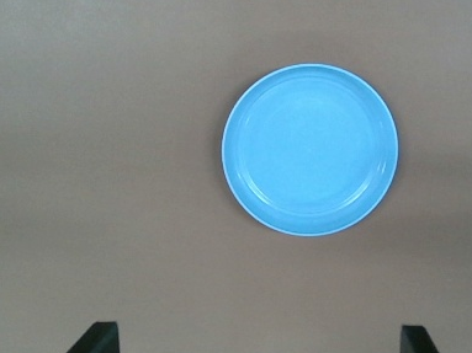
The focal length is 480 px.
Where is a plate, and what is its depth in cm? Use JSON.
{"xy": [311, 134], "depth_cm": 54.5}
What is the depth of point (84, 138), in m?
0.54
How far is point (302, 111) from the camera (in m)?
0.54
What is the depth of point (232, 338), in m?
0.60
